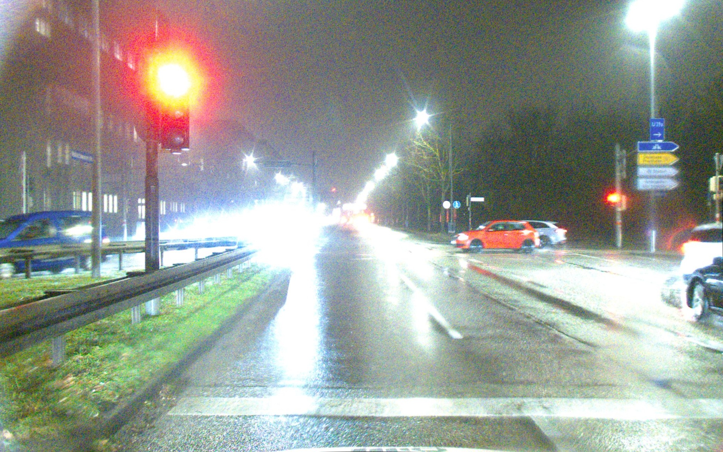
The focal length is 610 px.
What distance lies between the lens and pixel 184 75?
8560 mm

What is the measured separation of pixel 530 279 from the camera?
16.1 m

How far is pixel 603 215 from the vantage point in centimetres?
5090

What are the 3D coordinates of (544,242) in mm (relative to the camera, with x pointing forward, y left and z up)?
(28094, -8195, -872)

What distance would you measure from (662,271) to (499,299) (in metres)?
8.28

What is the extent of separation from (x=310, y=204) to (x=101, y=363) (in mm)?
36738

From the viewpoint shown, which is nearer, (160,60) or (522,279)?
(160,60)

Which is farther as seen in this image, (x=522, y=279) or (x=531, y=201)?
(x=531, y=201)

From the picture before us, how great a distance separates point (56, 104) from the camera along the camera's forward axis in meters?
49.3

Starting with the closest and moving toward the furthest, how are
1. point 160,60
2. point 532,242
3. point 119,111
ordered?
point 160,60 < point 532,242 < point 119,111

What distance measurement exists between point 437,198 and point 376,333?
148ft

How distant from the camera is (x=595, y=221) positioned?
49.9m

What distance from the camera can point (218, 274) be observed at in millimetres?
11969

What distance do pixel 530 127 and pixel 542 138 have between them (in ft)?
5.82

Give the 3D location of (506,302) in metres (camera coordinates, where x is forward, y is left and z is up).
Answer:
(11.74, -2.69, -1.48)

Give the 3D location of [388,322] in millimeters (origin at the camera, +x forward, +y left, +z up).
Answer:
(9530, -323, -1491)

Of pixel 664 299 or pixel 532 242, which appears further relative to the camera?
pixel 532 242

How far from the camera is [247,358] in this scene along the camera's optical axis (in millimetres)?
7146

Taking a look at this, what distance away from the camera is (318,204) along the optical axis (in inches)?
1660

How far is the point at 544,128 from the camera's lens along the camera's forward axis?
229ft

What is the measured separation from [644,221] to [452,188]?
15.6 meters

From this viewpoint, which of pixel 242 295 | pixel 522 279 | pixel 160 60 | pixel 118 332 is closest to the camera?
pixel 118 332

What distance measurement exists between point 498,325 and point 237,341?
12.8 feet
